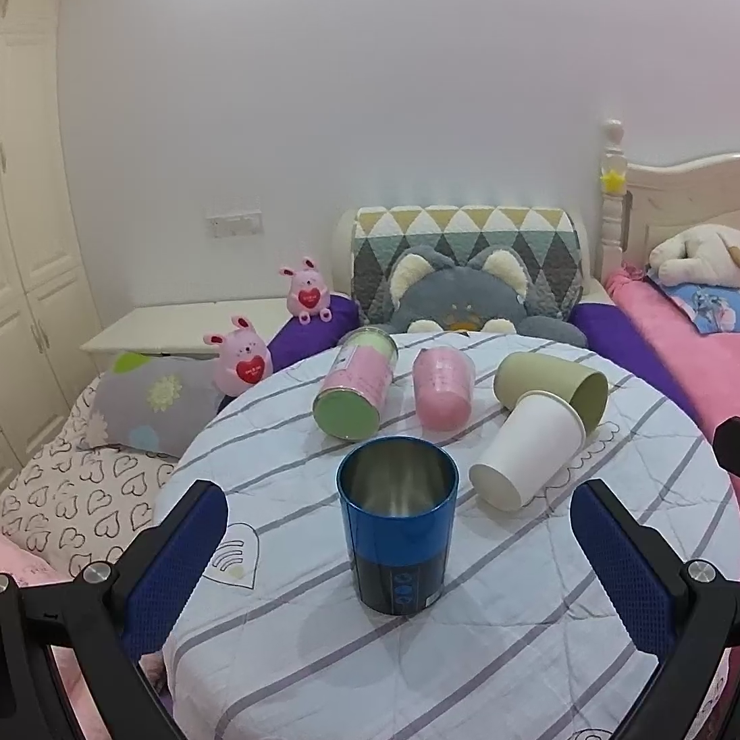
In this photo, the way the olive green cup at x=551, y=384 must go, left or right, to reach the blue metal cup at x=398, y=523 is left.
For the pink-and-green canister to get to the white paper cup at x=531, y=452, it must be dragged across the image to the right.
The blue metal cup at x=398, y=523 is the target; the vertical direction the pink cup at x=441, y=385 needs to travel in the image is down.
